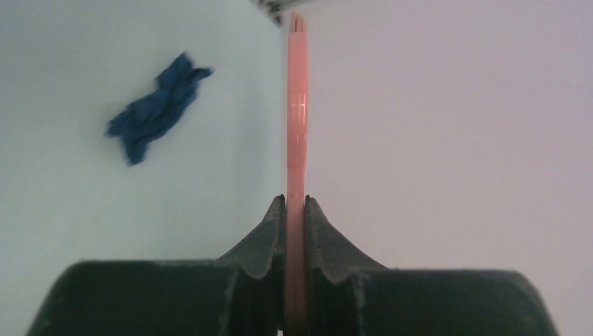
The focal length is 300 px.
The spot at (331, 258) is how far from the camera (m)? 0.075
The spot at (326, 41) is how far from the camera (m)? 0.484
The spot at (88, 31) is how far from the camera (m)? 0.228
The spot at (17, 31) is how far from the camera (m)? 0.191
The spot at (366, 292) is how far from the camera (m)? 0.031
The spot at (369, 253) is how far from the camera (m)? 0.425
